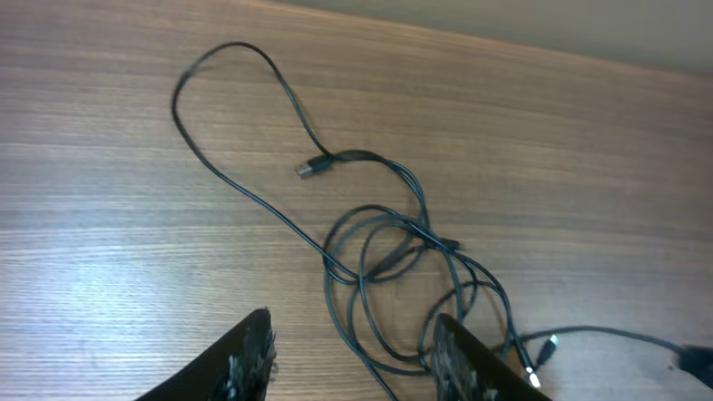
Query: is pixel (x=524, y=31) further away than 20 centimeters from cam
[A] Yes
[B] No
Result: [A] Yes
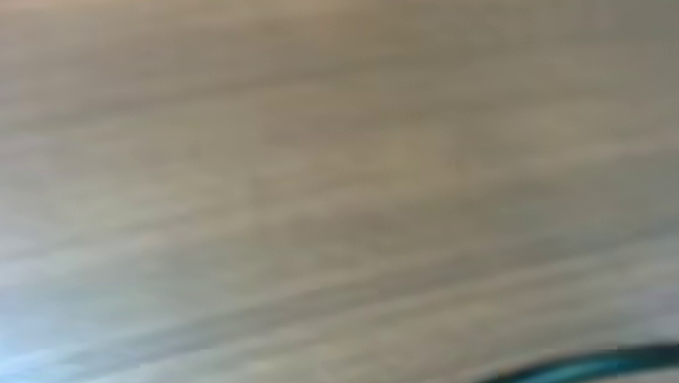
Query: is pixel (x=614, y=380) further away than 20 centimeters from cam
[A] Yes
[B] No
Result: [A] Yes
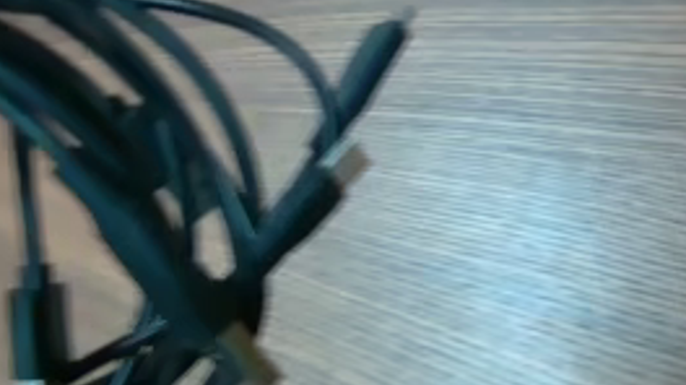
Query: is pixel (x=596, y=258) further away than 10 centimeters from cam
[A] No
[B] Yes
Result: [B] Yes
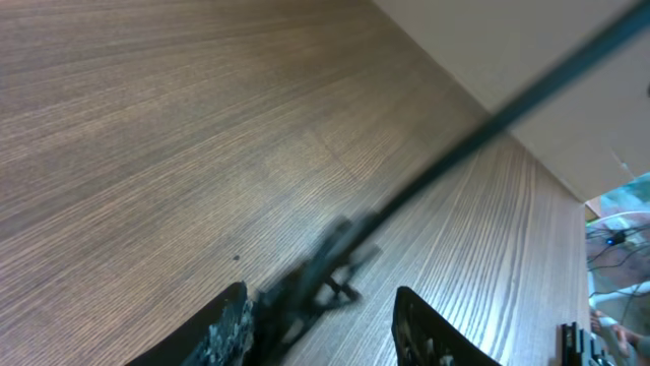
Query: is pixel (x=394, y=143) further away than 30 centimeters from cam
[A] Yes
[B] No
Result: [A] Yes
